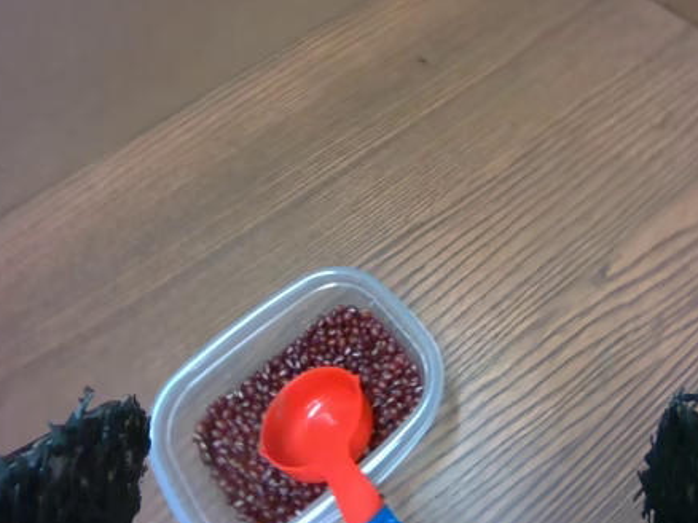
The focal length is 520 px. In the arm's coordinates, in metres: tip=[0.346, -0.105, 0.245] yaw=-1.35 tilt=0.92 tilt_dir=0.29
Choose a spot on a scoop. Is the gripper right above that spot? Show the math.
Scoop: at (316, 428)
Going straight down, the gripper lands at: (443, 495)
Error right in the picture ≈ -0.074 m
Error up in the picture ≈ 0.035 m
Picture right, in the arm's axes = (cos(yaw), sin(yaw)) = (cos(-1.35), sin(-1.35)) = (0.219, -0.976)
Picture up, in the arm's axes = (-sin(yaw), cos(yaw)) = (0.976, 0.219)
Move = error right · picture right + error up · picture up = -0.074 · (0.219, -0.976) + 0.035 · (0.976, 0.219) = (0.018, 0.080) m
Target = tip + move = (0.346, -0.105) + (0.018, 0.080) = (0.364, -0.025) m
Distance to move = √(0.018² + 0.080²) = 0.082 m
Lined up (within 0.02 m)? 0.082 ≥ 0.02, so no
